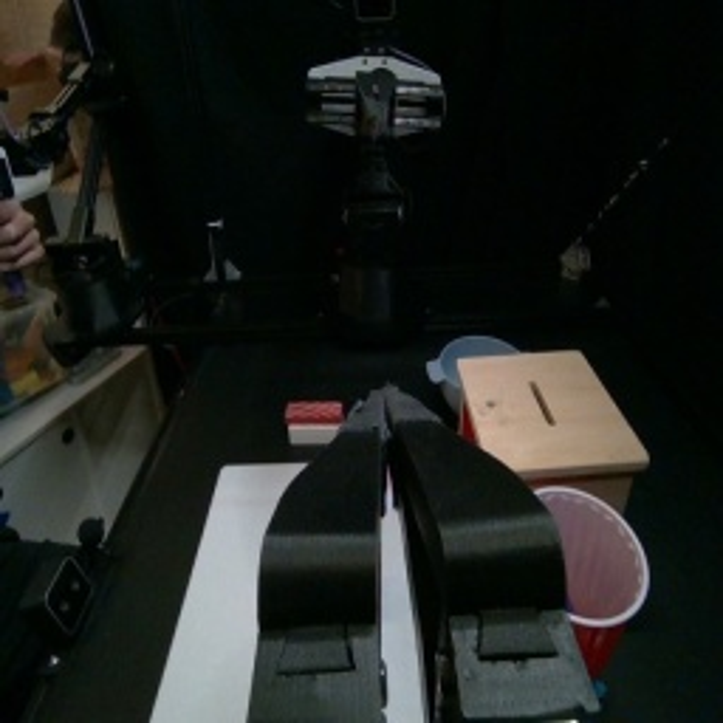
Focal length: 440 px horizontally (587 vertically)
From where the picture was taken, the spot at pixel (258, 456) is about 57.5 cm away.
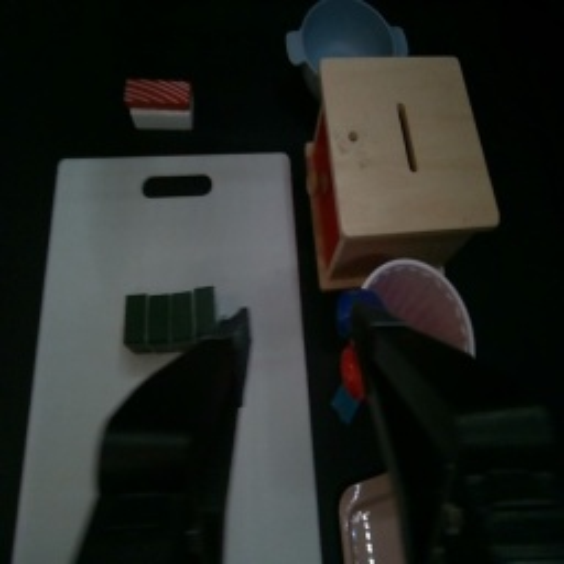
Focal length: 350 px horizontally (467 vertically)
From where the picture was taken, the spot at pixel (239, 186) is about 42.6 cm away.
